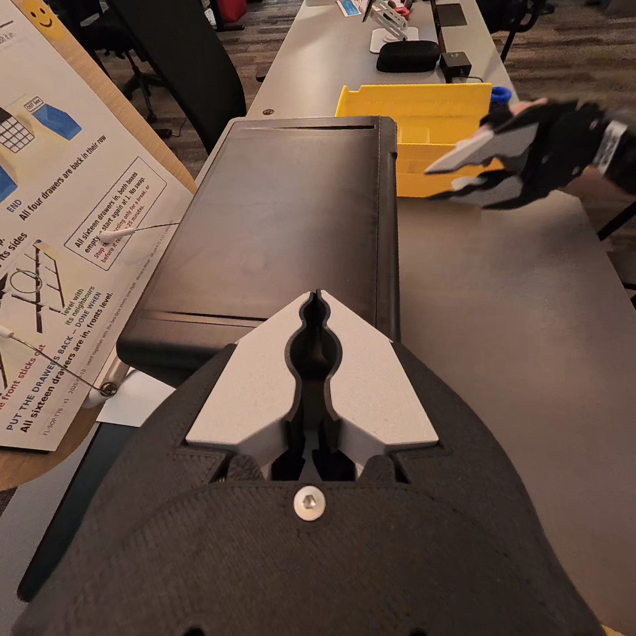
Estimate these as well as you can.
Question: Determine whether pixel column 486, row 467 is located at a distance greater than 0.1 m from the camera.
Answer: nope

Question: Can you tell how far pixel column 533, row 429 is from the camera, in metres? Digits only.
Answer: 0.306

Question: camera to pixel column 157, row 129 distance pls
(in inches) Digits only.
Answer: 84.3

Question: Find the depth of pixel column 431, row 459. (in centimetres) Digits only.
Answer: 6.1

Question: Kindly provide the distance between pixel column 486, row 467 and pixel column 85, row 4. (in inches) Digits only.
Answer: 135.9

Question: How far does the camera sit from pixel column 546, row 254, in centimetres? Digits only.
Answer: 42.7

